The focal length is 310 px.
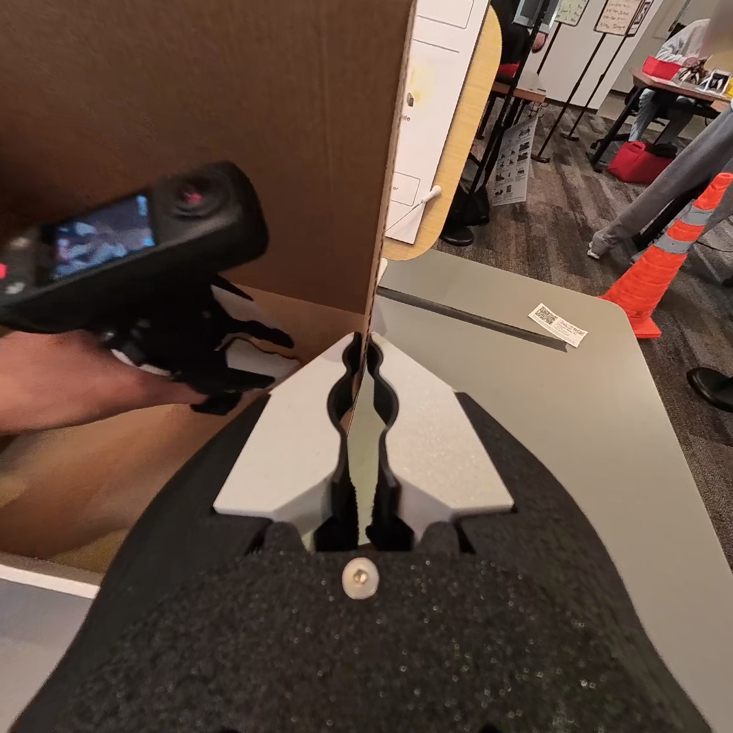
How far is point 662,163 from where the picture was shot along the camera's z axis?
3.044m

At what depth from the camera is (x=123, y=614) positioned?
4.9 cm

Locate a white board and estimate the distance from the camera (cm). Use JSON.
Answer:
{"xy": [436, 119], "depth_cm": 30.6}

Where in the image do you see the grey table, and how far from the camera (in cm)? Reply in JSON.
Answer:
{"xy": [515, 396], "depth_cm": 40.9}

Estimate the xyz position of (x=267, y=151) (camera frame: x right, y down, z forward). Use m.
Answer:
(-0.047, -0.101, 0.145)

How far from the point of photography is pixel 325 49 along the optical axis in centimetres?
10.5

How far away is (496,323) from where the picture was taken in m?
0.495

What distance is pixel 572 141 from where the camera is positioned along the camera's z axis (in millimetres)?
3752

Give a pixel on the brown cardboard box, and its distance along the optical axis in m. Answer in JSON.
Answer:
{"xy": [79, 476], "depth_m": 0.272}

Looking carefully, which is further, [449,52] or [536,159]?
[536,159]

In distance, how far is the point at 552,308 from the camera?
1.776 feet

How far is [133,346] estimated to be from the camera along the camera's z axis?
15.2 cm

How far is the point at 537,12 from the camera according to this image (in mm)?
1238

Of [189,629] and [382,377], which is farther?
[382,377]

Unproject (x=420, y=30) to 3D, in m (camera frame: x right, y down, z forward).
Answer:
(0.050, -0.312, 0.286)

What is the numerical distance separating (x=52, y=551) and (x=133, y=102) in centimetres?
31.0

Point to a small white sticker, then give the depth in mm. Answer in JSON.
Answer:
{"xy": [557, 324], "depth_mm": 514}

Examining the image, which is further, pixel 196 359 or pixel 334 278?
pixel 334 278

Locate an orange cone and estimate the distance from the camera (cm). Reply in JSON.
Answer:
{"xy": [670, 257], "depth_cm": 131.4}

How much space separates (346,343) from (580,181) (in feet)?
12.907

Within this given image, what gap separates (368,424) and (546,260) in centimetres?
210.4

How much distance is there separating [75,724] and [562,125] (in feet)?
19.223
